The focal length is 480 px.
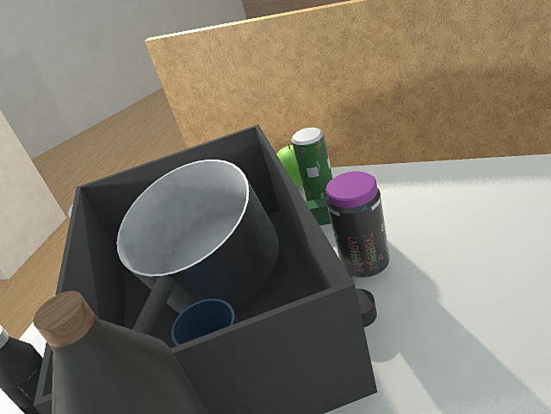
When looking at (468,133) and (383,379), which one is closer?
(383,379)

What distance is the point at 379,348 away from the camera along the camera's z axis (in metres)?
0.579

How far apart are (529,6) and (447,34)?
140 millimetres

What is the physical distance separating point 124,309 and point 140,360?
46.1cm

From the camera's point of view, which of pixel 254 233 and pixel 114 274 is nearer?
pixel 254 233

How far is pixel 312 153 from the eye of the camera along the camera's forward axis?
76.9 cm

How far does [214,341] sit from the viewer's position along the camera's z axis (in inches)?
16.95

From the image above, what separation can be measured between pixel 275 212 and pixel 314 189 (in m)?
0.090

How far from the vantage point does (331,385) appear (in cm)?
50.7

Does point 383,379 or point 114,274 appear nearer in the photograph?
point 383,379

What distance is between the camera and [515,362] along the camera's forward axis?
0.522m

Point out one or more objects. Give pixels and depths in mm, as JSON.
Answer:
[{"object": "pot", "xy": [193, 231], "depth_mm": 786}, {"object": "jar", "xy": [358, 223], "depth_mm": 616}, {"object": "can", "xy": [312, 162], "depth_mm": 778}]

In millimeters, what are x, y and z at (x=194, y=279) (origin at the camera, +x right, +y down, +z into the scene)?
(-100, 89, 594)

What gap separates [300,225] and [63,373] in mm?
382

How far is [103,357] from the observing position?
11.56 inches

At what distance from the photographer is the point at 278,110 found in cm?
111.8

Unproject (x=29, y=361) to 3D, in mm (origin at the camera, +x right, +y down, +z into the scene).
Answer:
(-283, 178, 553)

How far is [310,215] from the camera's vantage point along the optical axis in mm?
540
